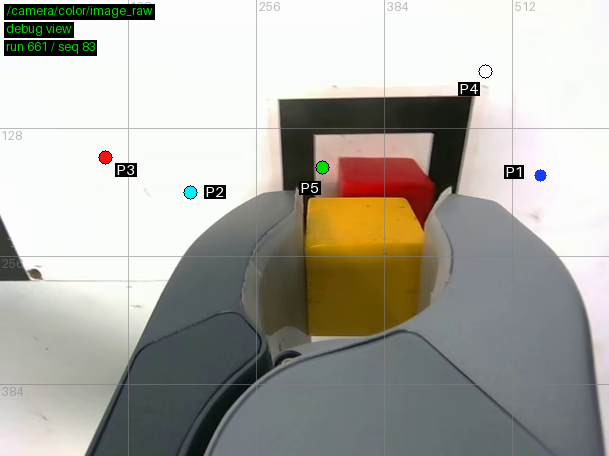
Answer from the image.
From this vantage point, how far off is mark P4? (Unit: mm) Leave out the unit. 177
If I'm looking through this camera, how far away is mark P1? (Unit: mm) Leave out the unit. 200
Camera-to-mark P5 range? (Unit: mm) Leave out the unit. 201
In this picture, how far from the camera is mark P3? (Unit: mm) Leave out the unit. 201
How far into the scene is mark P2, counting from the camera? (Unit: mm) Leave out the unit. 210
